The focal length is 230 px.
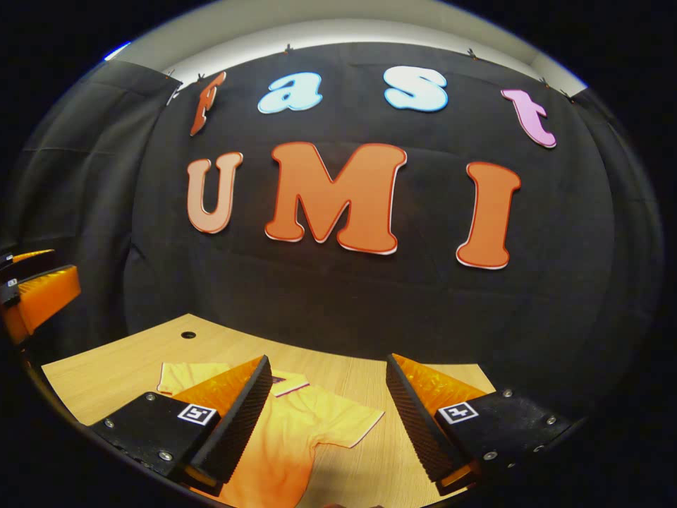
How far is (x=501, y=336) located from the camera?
49.0 cm

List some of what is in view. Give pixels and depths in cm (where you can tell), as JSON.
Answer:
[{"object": "light wooden table", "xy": [112, 366]}, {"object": "yellow short-sleeved polo shirt", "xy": [295, 430], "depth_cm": 28.6}]

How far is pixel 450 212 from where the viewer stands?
0.467 m

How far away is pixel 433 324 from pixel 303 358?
0.374 meters

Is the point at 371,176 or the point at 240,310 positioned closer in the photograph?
the point at 371,176

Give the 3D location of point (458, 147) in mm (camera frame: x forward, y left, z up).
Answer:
(434, -294, 290)

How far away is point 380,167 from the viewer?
480mm

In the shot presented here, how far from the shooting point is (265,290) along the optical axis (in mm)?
616

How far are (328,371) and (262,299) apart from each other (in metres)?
0.301

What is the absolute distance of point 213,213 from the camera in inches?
24.07

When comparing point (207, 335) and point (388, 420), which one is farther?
point (207, 335)

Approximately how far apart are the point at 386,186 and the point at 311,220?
7.83 inches

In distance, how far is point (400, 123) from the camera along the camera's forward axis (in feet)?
1.498

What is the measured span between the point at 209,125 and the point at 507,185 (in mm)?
930

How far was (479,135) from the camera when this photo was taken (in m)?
0.414

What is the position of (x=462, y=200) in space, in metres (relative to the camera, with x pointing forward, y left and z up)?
(0.455, -0.287, 0.142)

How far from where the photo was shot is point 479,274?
1.572 feet
